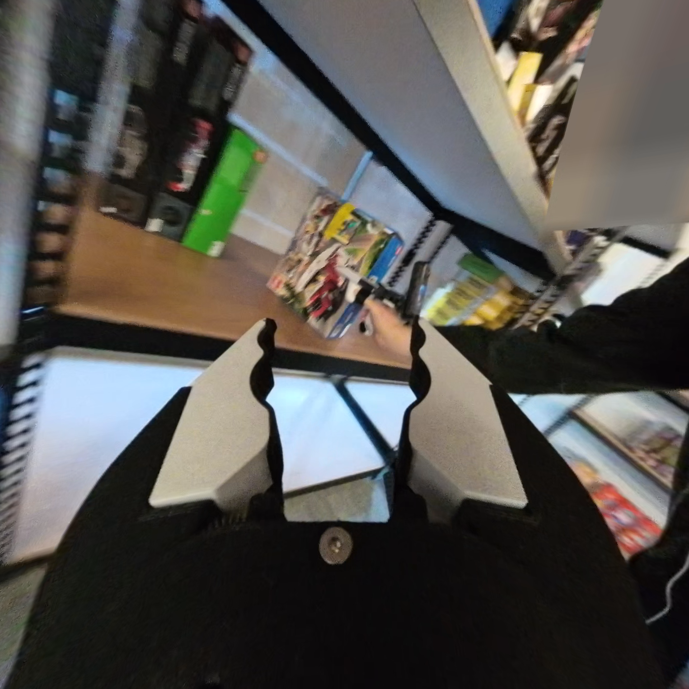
distance between the green box at pixel [223, 186] and the spot at pixel [525, 636] = 0.720 m.
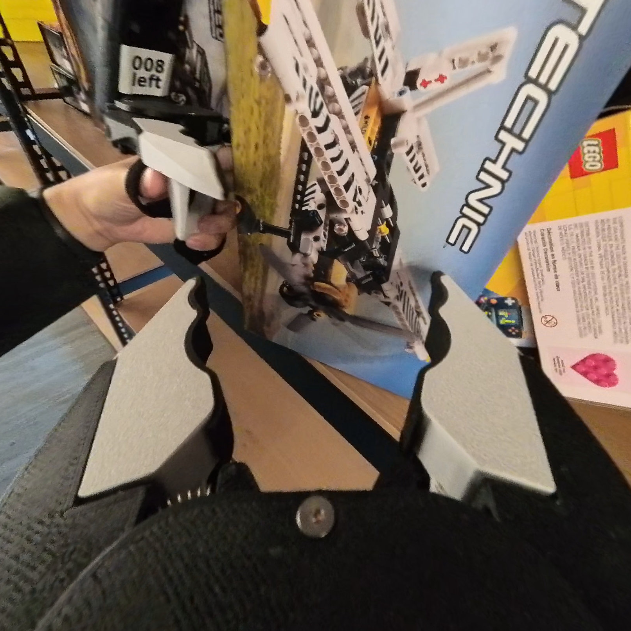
distance between the yellow-and-white box at pixel [595, 272] and the wooden shelf at pixel [295, 426] = 0.665 m.
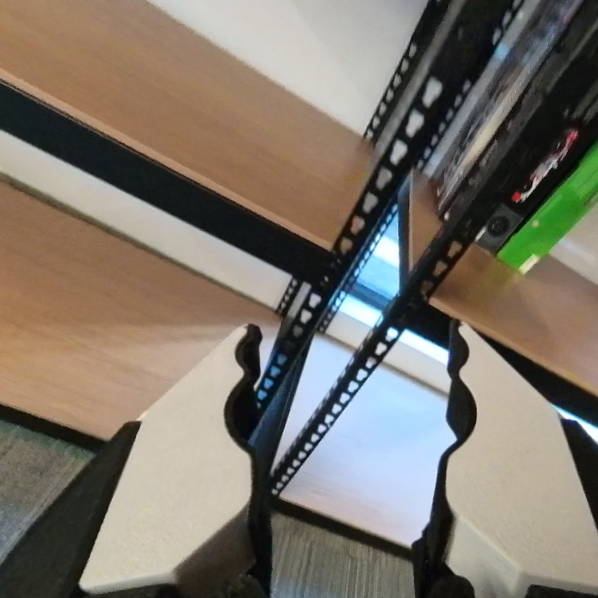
distance between the black slotted shelf posts at pixel [397, 168] and the green box at pixel [562, 206] = 0.466 m.
